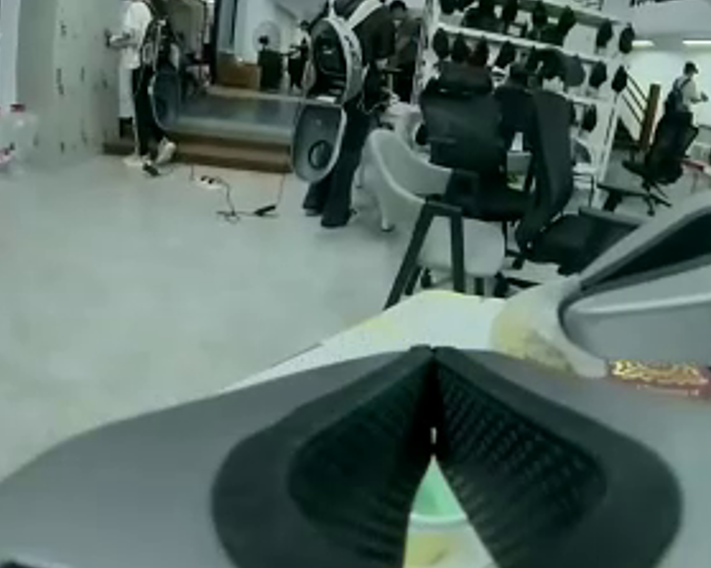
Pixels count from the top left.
depth of the surface at <141, 340>
(A) 2.87 meters (B) 11.40 meters (C) 1.44 meters (D) 5.72 meters
C

How far is the surface at <358, 52> from where the picture was taken?
(A) 1.65 meters (B) 5.36 meters (C) 2.44 meters (D) 3.62 meters
A

What distance separates the surface at <304, 337> from the camera?
(A) 5.67 meters (B) 2.98 meters (C) 1.57 meters (D) 10.77 meters
C

What's the length of the vector from the surface at <457, 268> to the surface at <541, 57>?
(A) 0.78 meters (B) 1.43 meters (C) 2.61 meters
C

The surface at <541, 57> and the surface at <457, 268>: which of them is farther from the lens?
(A) the surface at <457, 268> (B) the surface at <541, 57>
B

